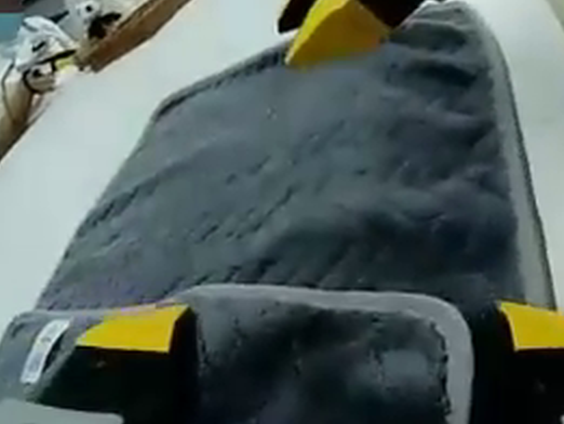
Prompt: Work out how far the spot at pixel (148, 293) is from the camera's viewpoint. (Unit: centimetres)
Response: 25.2 centimetres

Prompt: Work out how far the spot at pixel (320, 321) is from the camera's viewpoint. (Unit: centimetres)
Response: 16.4 centimetres

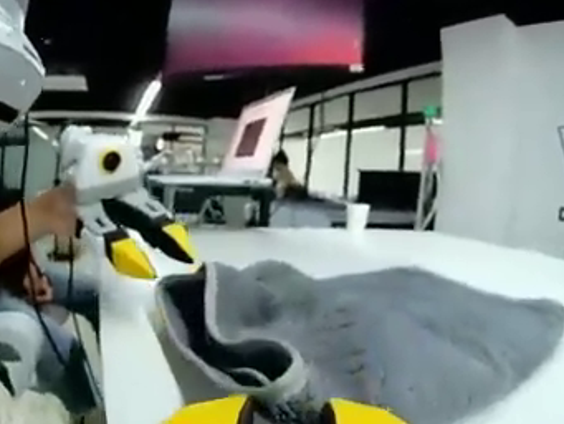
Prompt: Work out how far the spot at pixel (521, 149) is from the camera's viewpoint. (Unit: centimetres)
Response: 221.9 centimetres

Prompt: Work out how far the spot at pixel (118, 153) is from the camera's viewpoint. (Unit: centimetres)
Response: 33.1 centimetres

